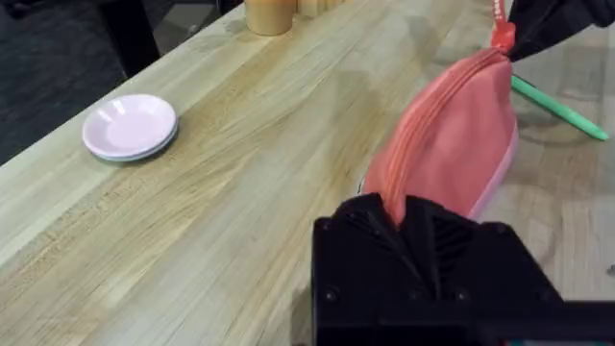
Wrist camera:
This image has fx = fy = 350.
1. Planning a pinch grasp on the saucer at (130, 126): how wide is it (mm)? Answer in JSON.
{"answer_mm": 82}
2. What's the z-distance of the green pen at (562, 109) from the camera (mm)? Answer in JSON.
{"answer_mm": 354}
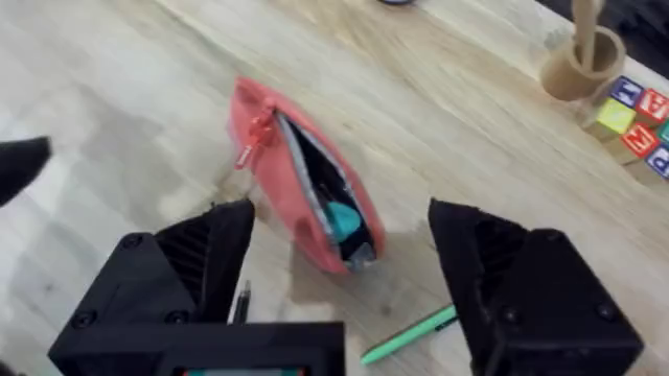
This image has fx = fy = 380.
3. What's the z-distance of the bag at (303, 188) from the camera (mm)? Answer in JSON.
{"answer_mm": 338}
